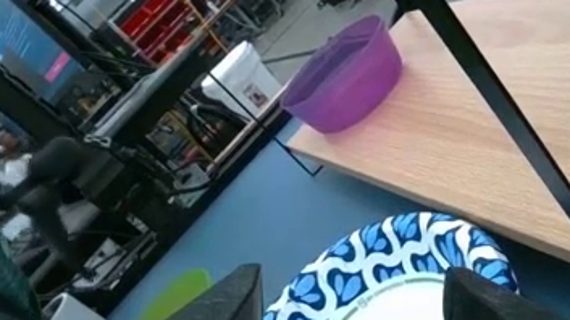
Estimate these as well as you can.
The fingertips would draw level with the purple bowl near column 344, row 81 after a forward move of thirty-six centimetres.
